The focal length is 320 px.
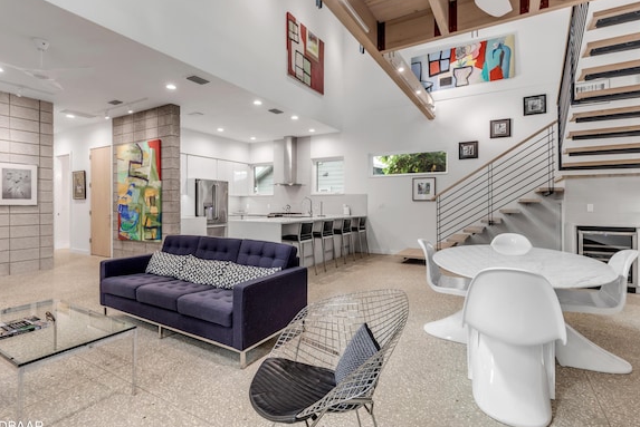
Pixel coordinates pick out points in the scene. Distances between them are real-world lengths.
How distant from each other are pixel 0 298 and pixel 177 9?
163 inches

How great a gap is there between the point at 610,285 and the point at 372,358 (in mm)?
2400

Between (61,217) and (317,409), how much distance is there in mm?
10019

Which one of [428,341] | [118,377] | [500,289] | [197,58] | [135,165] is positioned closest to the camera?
[500,289]

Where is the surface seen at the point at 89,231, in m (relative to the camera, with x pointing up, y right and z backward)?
(-0.40, -5.19, -7.13)

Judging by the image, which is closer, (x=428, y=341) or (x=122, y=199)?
(x=428, y=341)

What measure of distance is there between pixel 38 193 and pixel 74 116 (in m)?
1.52

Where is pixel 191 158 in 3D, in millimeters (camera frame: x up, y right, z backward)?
(1257, -2958, -7321)

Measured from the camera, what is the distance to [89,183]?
7.16m

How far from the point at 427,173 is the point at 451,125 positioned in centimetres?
109

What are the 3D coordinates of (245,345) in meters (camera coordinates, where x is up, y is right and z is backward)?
(-0.94, -0.54, -2.31)

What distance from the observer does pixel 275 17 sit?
5.54 metres

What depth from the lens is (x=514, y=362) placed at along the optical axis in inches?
74.1

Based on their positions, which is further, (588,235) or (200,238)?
(588,235)

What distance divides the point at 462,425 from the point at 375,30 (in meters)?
3.68

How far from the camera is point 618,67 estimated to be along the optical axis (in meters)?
3.34

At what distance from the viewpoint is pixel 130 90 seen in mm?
4873

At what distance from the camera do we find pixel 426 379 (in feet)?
7.32

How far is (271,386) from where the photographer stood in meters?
1.43

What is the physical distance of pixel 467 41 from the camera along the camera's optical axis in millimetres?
6677

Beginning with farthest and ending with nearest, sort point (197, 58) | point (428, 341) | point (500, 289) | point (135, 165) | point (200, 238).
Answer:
point (135, 165), point (197, 58), point (200, 238), point (428, 341), point (500, 289)

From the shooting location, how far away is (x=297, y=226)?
533 cm

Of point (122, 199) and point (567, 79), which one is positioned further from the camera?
point (122, 199)
